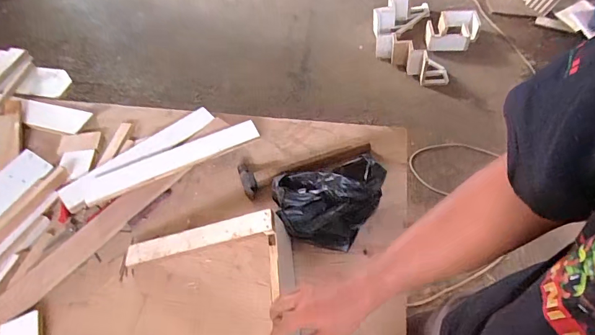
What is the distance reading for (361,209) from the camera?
0.748 meters

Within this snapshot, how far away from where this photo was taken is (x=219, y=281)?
73.7 centimetres

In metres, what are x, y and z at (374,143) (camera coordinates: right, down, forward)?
(0.176, -0.055, 0.895)

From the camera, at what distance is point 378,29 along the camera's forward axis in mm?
2081

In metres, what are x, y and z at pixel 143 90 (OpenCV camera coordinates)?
(-0.817, -0.410, 2.078)

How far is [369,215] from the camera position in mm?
756

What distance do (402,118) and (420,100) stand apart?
151 millimetres

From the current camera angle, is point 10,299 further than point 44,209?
No

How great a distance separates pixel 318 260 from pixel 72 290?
1.516 feet

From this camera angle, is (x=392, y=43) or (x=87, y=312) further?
(x=392, y=43)

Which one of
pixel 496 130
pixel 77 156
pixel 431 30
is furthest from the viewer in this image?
pixel 431 30

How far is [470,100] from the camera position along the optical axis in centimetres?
183.0

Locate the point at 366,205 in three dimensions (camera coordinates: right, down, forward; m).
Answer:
(0.132, 0.072, 0.747)

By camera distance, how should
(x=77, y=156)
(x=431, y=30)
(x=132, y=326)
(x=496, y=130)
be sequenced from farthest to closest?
(x=431, y=30) → (x=496, y=130) → (x=77, y=156) → (x=132, y=326)

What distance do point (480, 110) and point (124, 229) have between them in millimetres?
1586

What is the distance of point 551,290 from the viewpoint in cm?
30.3

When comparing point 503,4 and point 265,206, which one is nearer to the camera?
point 265,206

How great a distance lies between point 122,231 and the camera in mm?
799

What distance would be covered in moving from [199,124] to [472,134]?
1253 mm

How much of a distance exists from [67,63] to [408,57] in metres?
2.087

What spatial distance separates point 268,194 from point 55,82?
741 mm

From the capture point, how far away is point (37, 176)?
877 mm

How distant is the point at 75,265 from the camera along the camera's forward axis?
75.6 cm
